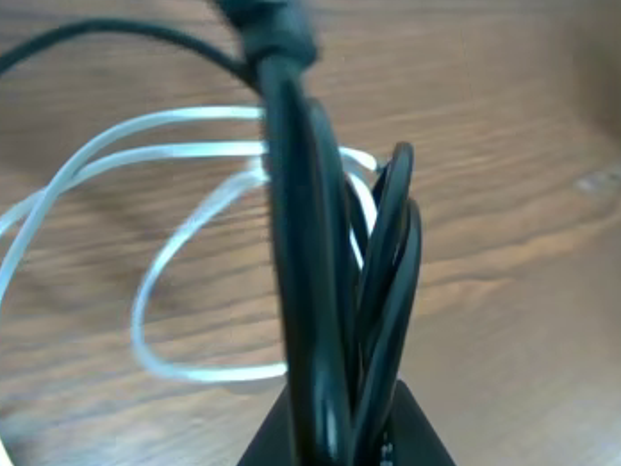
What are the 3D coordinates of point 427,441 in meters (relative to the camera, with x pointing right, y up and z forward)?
(0.015, -0.026, 0.072)

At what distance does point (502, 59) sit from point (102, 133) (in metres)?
0.293

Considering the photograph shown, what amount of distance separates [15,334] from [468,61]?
1.076 ft

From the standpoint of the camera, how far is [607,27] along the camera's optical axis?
493mm

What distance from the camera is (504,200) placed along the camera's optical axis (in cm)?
40.1

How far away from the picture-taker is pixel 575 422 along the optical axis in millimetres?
398

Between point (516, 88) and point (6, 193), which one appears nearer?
point (6, 193)

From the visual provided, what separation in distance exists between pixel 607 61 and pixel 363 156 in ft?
0.939

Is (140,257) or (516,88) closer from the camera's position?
(140,257)

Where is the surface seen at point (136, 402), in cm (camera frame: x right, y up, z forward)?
(-7.9, -7.7, 27.4)

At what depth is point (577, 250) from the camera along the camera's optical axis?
1.399 feet

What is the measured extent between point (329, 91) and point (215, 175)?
9.2 cm

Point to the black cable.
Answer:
[293,208]

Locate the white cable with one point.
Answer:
[157,154]

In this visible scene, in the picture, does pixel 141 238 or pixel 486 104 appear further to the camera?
pixel 486 104

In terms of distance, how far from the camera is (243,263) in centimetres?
30.7

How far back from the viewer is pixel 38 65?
27.7 centimetres

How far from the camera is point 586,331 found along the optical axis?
0.418 m

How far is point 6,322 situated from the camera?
25.6 centimetres
